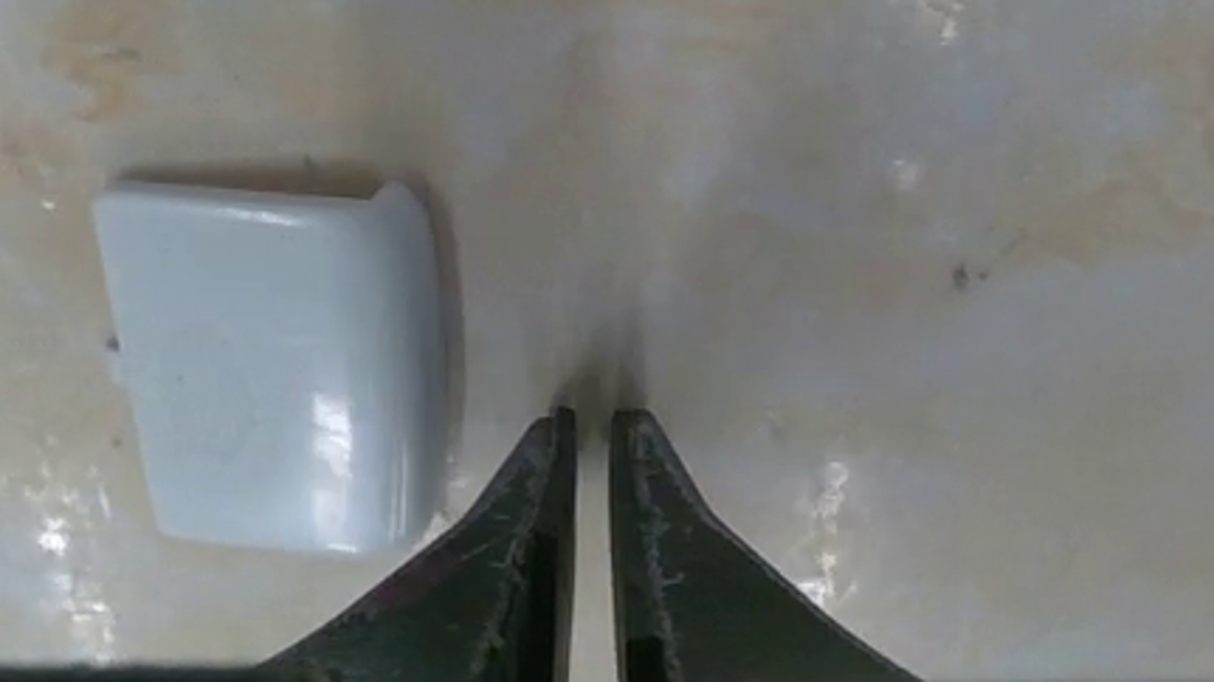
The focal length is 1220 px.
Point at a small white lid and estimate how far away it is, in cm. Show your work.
Location: (268, 286)
Opposite edges: (122, 367), (443, 367)
Size in pixels = 443 - 122 = 321 px
Actual size ≈ 3.7 cm
Distance from the camera = focal length × actual size / size in pixels = 1220 × 3.7 / 321 = 14.1 cm
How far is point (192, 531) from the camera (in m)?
0.15
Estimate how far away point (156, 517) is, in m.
0.15
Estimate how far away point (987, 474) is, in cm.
15.6
